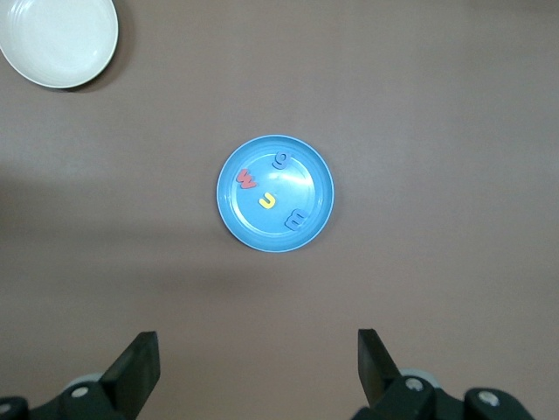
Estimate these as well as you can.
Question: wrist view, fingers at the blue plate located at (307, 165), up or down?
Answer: up

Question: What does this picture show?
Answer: A blue plate with several colourful letters on it sits on a plain surface, with part of a white dish in a corner and two dark gripper fingers at the bottom edge.

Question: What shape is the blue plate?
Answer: Round

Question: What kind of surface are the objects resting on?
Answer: A plain greyish-brown surface

